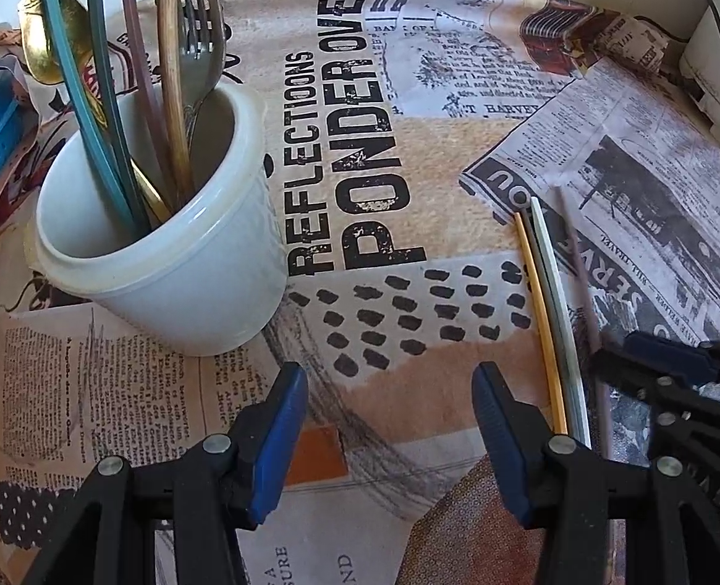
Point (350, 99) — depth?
0.245 metres or so.
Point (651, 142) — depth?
0.244 metres or so.
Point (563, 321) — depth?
0.178 metres or so.
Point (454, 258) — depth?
0.193 metres or so.
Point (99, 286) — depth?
0.088 metres or so.
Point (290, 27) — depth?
0.285 metres or so.
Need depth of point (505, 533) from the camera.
0.137 metres or so.
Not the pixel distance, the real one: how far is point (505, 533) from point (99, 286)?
The distance is about 0.181 metres.
